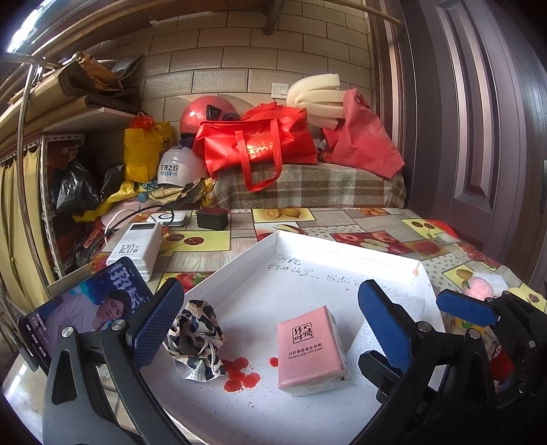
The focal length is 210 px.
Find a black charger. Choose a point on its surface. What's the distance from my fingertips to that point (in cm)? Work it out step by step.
Where the fingertips would meet: pixel (270, 279), depth ≈ 13.1 cm
Black charger: pixel (212, 218), depth ≈ 44.5 cm
Ahead = object depth - fingertip depth = 44.5 - 13.1 = 31.4 cm
Right of the fingertips ≈ -12.6 cm
Down from the fingertips ≈ -4.8 cm
Total distance = √(ahead² + right² + down²) = √(31.4² + (-12.6)² + (-4.8)²) = 34.2 cm
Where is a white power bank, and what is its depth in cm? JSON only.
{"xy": [136, 248], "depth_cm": 26.6}
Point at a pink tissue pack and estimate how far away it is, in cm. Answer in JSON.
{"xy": [310, 346], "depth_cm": 14.1}
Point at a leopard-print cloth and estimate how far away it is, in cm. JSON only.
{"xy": [196, 337], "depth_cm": 13.9}
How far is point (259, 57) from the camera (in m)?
0.796
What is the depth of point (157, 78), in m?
0.753
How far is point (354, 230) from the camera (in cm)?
47.3
